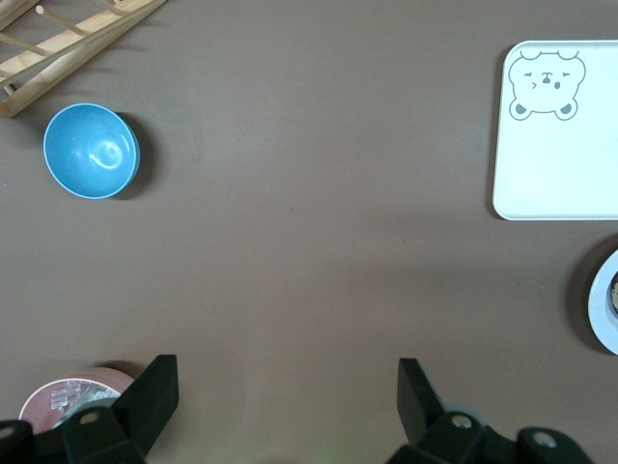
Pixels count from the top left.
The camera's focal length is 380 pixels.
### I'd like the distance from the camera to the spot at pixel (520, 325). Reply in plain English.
Around 63.4 centimeters.

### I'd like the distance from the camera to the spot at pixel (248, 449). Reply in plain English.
Around 67.4 centimeters.

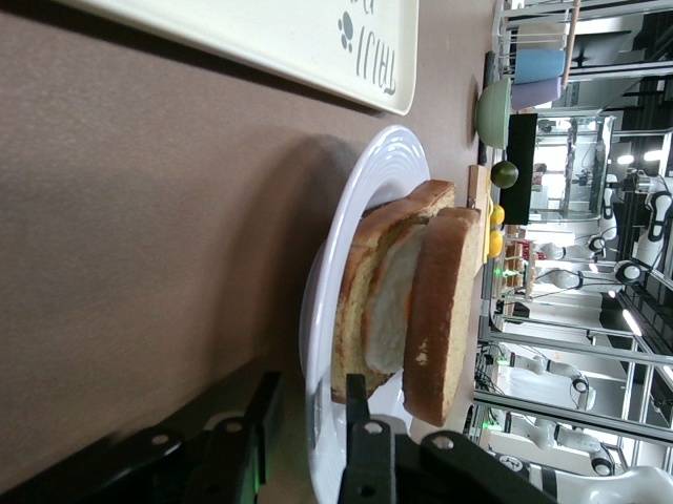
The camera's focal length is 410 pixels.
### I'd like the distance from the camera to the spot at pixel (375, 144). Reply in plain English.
Around 17.5 centimeters.

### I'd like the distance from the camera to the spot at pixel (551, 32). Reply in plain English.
Around 95.6 centimeters.

